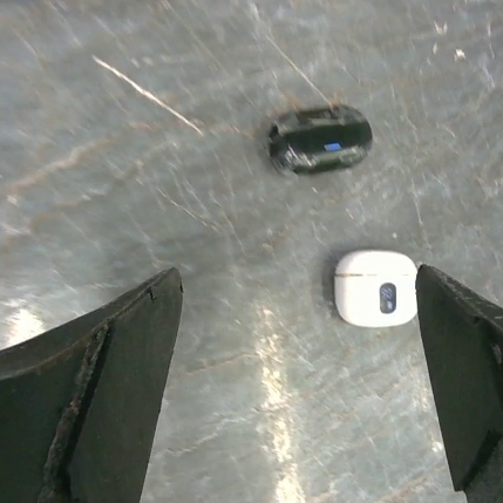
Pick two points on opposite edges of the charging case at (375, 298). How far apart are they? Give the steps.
True span: about 4.4 cm
Edges: (375, 251), (375, 327)
Span in the image = 327 - 251 = 76 px
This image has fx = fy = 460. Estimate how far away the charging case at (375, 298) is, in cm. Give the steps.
Depth = focal length * true span / span in the image = 460 * 4.4 / 76 = 26.6 cm
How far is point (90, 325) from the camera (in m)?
0.10
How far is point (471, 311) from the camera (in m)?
0.11
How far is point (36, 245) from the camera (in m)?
0.23
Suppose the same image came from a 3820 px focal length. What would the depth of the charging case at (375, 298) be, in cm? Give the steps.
Depth = focal length * true span / span in the image = 3820 * 4.4 / 76 = 221.2 cm
